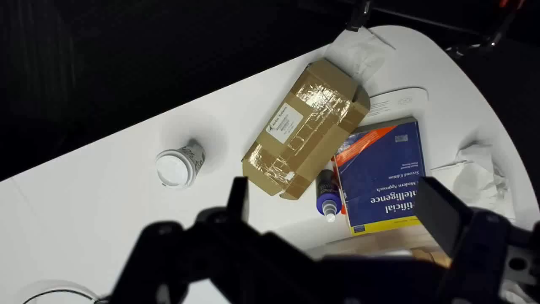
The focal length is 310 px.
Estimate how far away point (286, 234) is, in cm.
80.9
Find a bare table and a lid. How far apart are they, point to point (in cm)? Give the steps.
Bare table: at (106, 202), depth ~ 84.0 cm
Lid: at (173, 169), depth ~ 65.2 cm
Offset in the image plane ~ 26.1 cm
Depth offset = 84.0 - 65.2 = 18.8 cm
Straight-line distance = sqrt(offset in the image plane**2 + depth offset**2) = sqrt(26.1**2 + 18.8**2) = 32.2 cm
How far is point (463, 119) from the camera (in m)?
0.670
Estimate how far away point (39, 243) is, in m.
0.916
